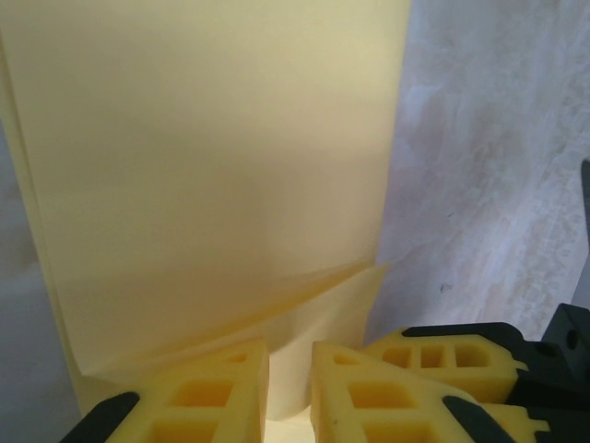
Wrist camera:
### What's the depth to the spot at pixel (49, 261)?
64 millimetres

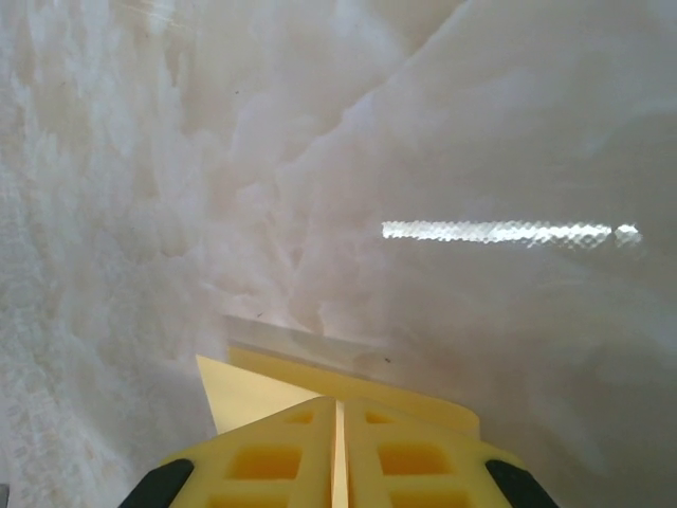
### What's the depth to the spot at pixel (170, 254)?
158 millimetres

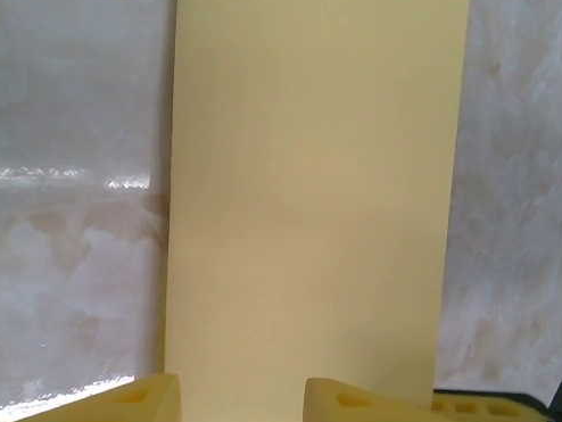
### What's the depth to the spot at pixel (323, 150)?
157 millimetres

